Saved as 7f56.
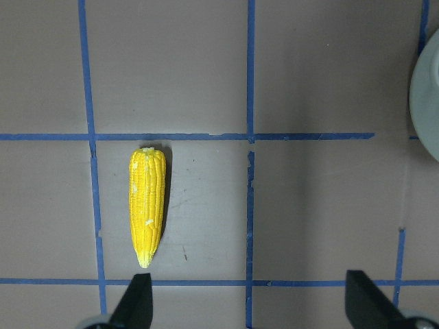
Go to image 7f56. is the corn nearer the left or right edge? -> left
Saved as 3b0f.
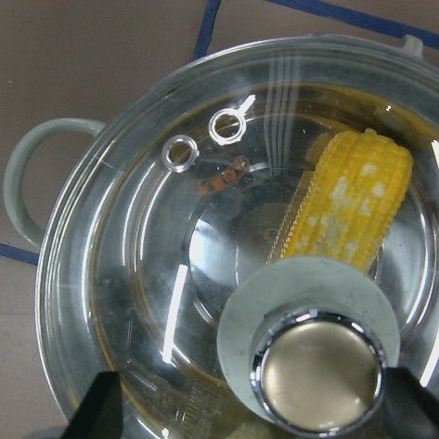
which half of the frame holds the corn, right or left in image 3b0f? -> right
